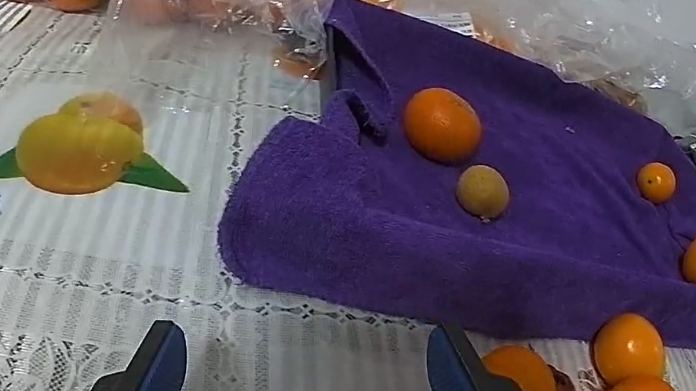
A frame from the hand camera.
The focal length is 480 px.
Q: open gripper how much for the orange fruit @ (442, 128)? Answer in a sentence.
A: The true width of the orange fruit @ (442, 128) is 4.2 centimeters.
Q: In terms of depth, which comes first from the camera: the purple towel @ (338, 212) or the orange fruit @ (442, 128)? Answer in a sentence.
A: In the comparison between the purple towel @ (338, 212) and the orange fruit @ (442, 128), the closer to the camera is the purple towel.
